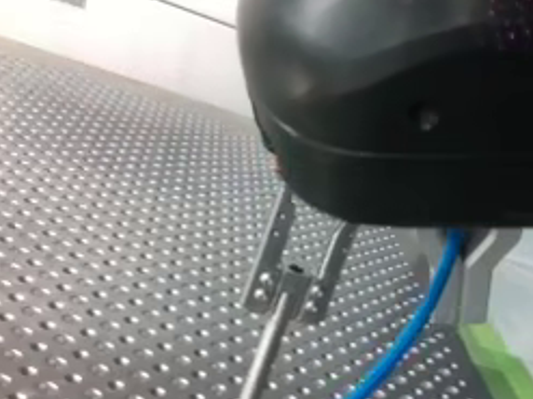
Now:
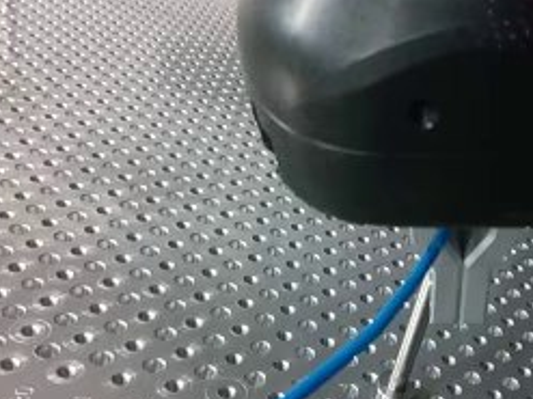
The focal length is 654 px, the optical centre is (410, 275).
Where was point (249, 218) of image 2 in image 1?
[80, 311]
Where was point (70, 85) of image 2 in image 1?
out of view
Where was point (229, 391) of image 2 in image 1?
out of view
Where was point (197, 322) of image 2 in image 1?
out of view
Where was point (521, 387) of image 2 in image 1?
out of view
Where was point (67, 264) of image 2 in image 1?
out of view
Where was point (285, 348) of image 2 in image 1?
out of view
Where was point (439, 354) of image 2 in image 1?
out of view
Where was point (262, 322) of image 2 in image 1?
out of view
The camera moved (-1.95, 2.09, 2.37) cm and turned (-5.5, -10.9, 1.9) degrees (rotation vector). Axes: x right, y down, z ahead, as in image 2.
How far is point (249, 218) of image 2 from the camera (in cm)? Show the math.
Match in image 1: (80, 311)
Lens distortion: small
Without the rotation = (80, 311) rotated by (5.5, 10.9, -1.9) degrees = (225, 256)
Disparity in y = 256 - 218 = 38 px
Pixels from centre = 256 - 275 = -19 px
Depth = (focal length × move down - pixels from centre × move ahead) / disparity = (654 × 2.09 - (-19) × 2.37) / 38 = (1366.86 - (-45.03)) / 38 = 1411.89 / 38 = 37.2 cm
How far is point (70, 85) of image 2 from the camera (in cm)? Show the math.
Match in image 1: out of view, so can't triangulate
Estimated depth ≈ 46.3 cm
